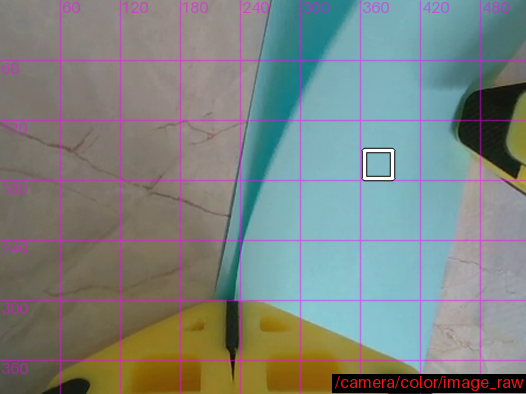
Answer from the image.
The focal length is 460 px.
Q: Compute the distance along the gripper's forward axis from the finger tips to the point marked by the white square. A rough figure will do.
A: 3 cm
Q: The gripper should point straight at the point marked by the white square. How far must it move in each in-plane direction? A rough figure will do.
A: 4 cm to the right, 2 cm up
